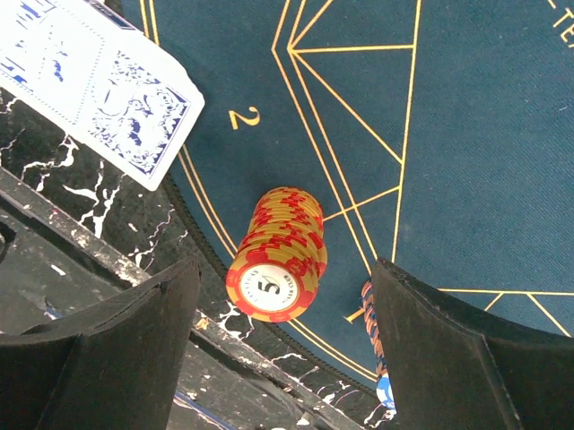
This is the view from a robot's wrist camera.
Q1. For this image, determine the depth of the surface at x=108, y=254. Answer in cm. Just the number.
A1. 26

Q2. Could you check which is nearer to the camera, the surface at x=538, y=242 or the surface at x=280, y=29?
A2. surface at x=280, y=29

Q3. I want to know how far the surface at x=519, y=252 is from the camera. Answer in cm. Just the number.
A3. 21

Q4. From where the camera stands, is the surface at x=406, y=305 or the surface at x=308, y=336 closer?
A4. surface at x=406, y=305

Q5. Please report the distance between the lens and the surface at x=375, y=288. Answer in cm. Just the number.
A5. 14

